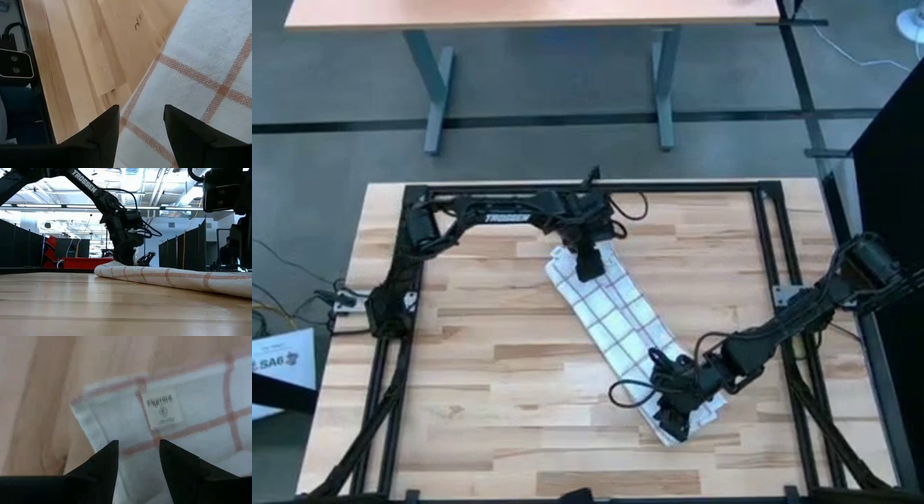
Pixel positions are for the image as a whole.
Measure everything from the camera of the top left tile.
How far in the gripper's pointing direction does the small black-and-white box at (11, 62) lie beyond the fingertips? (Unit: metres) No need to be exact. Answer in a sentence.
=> Depth-wise, along the approach, the small black-and-white box at (11, 62) lies in front of the fingers by 0.11 metres.
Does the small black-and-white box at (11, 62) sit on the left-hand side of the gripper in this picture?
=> yes
